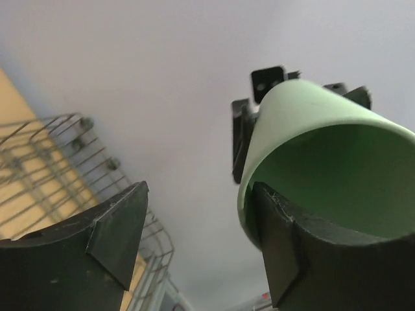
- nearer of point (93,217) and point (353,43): point (93,217)
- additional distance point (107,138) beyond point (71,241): 57.8 cm
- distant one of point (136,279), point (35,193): point (136,279)
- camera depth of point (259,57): 56.2 cm
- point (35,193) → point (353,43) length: 72.5 cm
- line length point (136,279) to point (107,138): 36.1 cm
